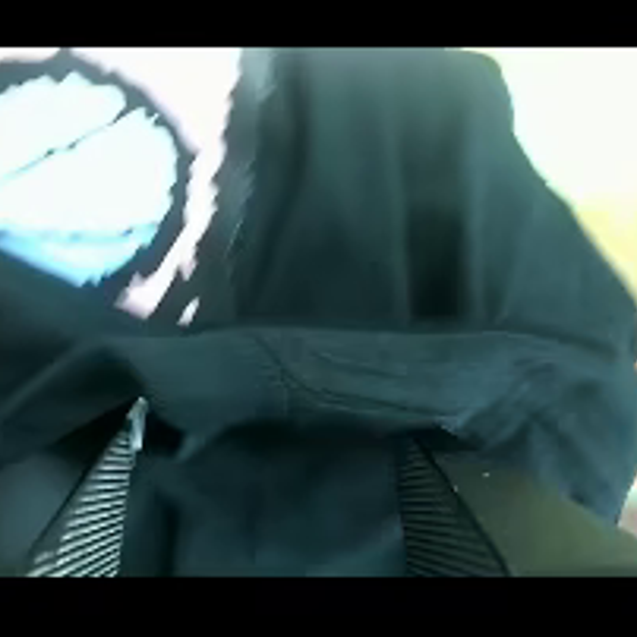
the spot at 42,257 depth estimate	19.5 cm.
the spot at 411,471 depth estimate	18.3 cm.
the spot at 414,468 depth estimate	18.1 cm.
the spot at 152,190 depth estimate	20.4 cm.
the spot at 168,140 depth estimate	20.5 cm.
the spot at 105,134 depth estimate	20.0 cm.
